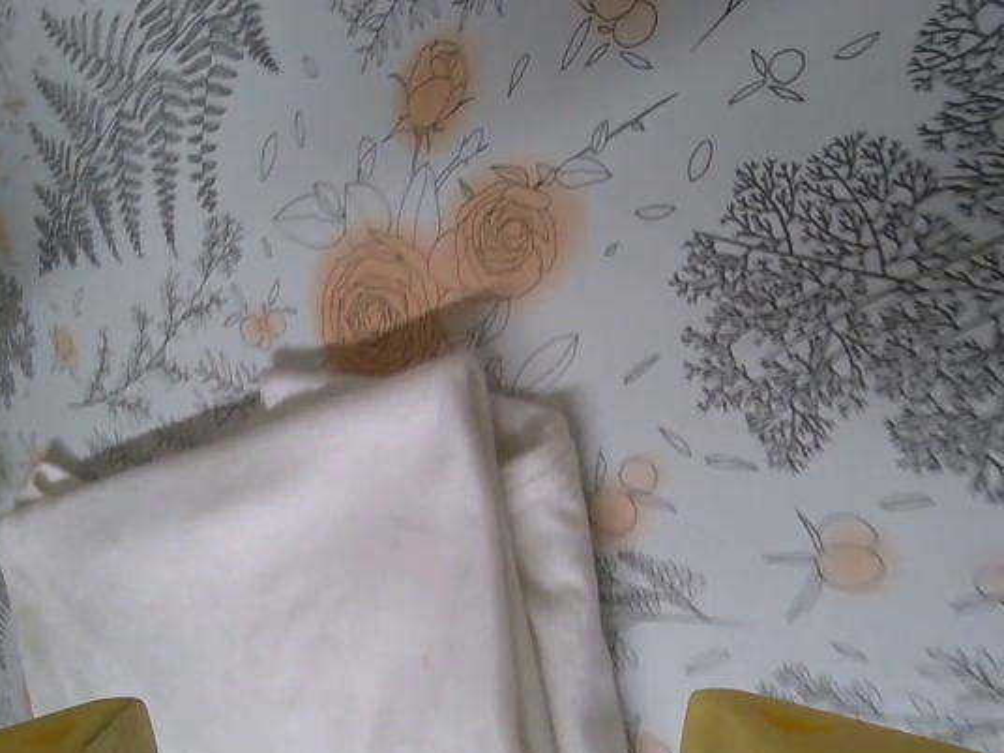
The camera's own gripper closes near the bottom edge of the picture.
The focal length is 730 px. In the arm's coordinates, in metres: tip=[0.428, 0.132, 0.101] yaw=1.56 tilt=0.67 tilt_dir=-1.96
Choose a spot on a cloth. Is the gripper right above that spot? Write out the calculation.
Cloth: at (339, 594)
Going straight down, the gripper lands at: (646, 541)
Gap right in the image ≈ -0.079 m
Gap up in the image ≈ -0.027 m
Image right, in the arm's axes = (cos(yaw), sin(yaw)) = (cos(1.56), sin(1.56)) = (0.011, 1.000)
Image up, in the arm's axes = (-sin(yaw), cos(yaw)) = (-1.000, 0.011)
Move = gap right × image right + gap up × image up = -0.079 × (0.011, 1.000) + (-0.027) × (-1.000, 0.011) = (0.026, -0.079) m
New position = tip + move = (0.428, 0.132) + (0.026, -0.079) = (0.454, 0.053) m
Length of the move = √(0.026² + (-0.079)²) = 0.083 m
Lined up (within 0.02 m)? 0.083 ≥ 0.02, so no
